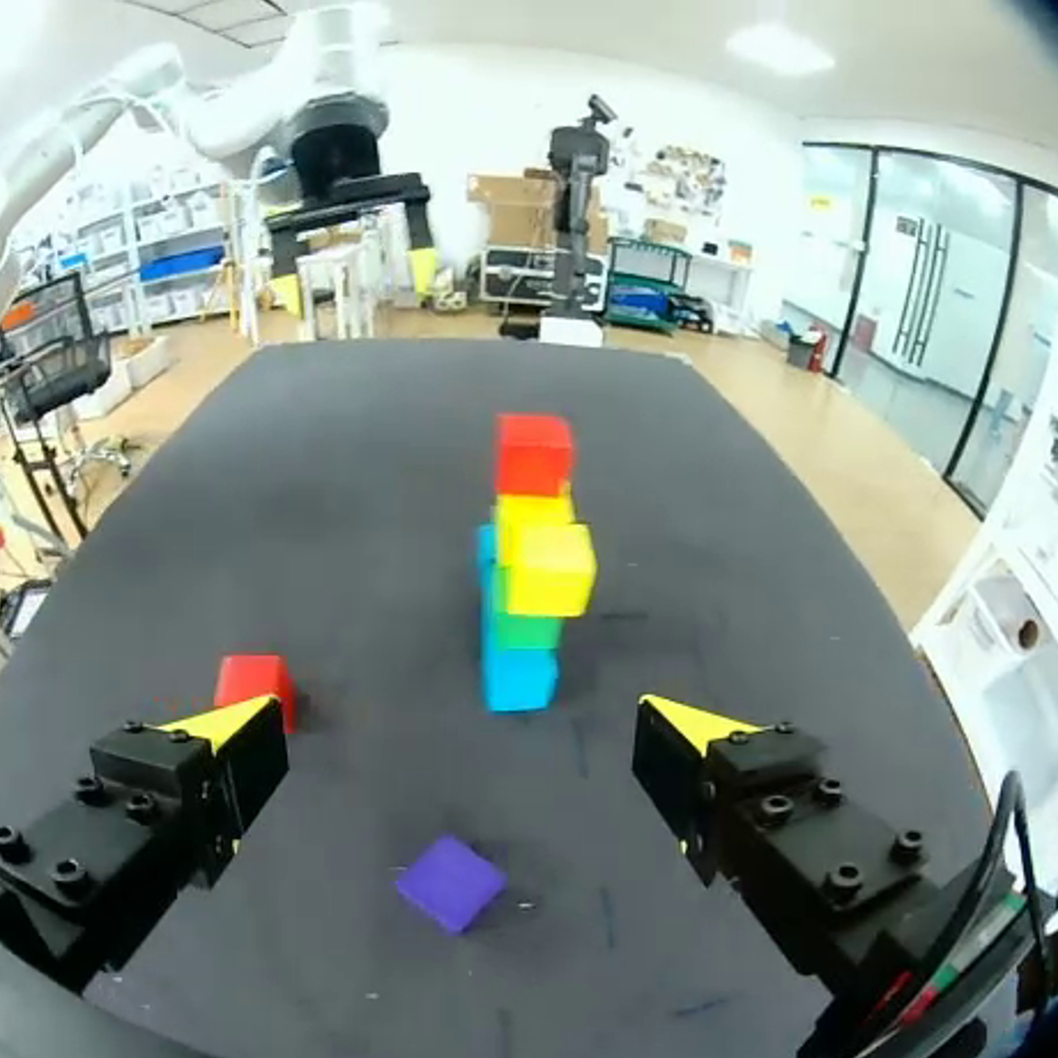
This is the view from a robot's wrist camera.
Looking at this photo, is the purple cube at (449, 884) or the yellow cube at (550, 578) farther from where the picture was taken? yellow cube
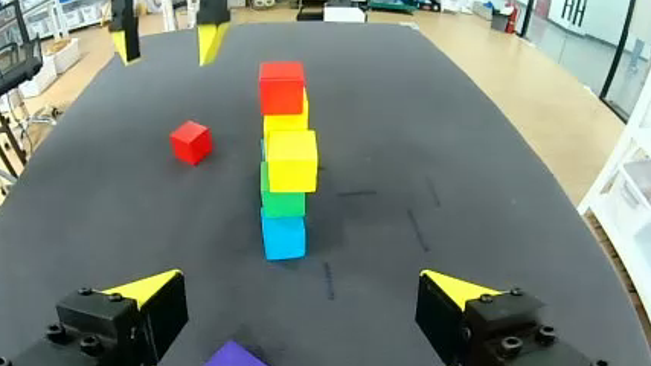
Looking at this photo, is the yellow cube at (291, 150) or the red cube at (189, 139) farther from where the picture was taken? red cube
